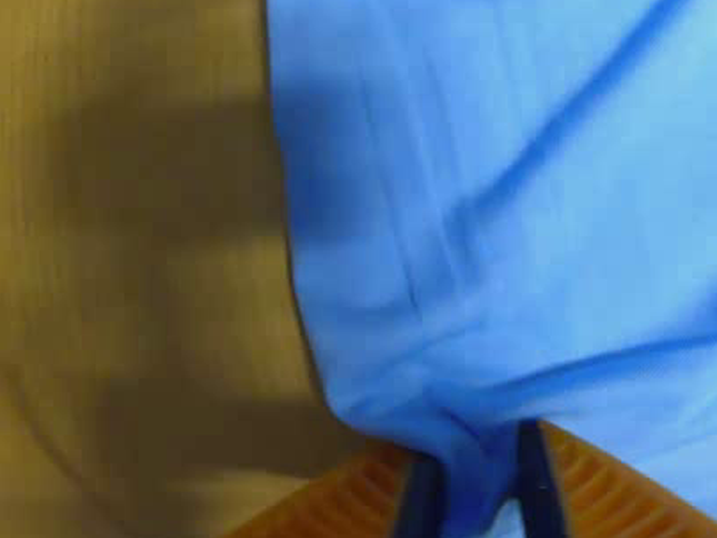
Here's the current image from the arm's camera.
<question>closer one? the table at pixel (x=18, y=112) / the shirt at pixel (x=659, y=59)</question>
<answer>The shirt.</answer>
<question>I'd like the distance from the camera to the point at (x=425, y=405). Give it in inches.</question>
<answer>5.4 inches.</answer>
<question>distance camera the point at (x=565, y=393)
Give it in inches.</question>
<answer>5.2 inches.</answer>
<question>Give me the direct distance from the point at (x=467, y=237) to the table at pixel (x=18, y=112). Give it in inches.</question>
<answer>5.4 inches.</answer>
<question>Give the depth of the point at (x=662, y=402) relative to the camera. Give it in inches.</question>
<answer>5.1 inches.</answer>
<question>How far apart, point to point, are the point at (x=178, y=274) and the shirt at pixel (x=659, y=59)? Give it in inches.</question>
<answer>5.5 inches.</answer>
